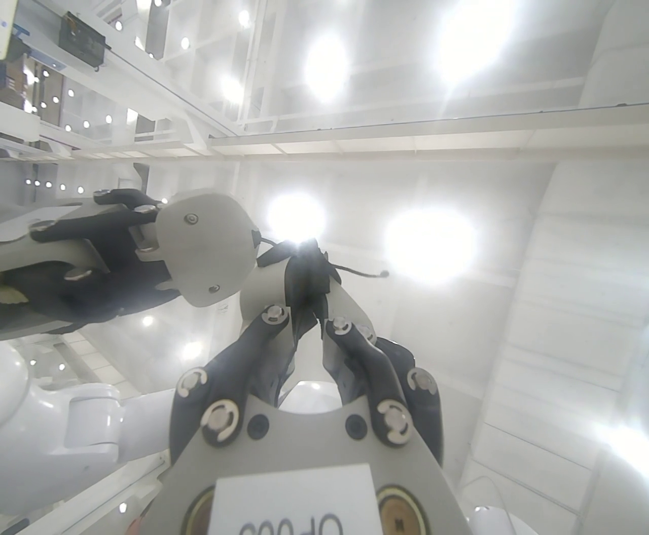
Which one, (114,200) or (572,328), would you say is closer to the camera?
(114,200)

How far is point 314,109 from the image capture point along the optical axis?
4.66 metres

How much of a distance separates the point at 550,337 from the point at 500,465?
2530 millimetres

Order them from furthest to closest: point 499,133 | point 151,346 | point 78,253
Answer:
point 151,346 → point 499,133 → point 78,253

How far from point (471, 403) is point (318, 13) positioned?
8.07 meters

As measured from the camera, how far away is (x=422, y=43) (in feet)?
12.99

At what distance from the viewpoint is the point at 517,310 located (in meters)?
4.07

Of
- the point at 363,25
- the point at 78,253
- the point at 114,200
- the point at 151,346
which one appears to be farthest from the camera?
the point at 151,346

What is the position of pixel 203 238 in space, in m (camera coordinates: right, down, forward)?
(-0.048, -0.012, 0.100)

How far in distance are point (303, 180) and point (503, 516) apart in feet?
19.11

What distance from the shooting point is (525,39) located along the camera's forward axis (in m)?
3.73

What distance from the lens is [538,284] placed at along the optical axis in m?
3.95

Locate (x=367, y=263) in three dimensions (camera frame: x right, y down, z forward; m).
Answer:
(1.298, -0.048, 5.251)

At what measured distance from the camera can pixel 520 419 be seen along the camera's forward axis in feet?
13.21

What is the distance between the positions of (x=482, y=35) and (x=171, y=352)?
8829 millimetres

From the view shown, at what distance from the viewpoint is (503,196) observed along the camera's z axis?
13.495 feet

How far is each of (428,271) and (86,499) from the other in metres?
7.45

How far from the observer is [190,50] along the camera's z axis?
444.8 centimetres

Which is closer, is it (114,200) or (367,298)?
(114,200)

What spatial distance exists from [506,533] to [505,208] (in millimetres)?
5214

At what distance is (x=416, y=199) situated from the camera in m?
4.70

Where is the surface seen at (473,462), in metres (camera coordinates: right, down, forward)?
(3.062, 3.724, 4.282)

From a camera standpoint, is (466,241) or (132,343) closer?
(466,241)
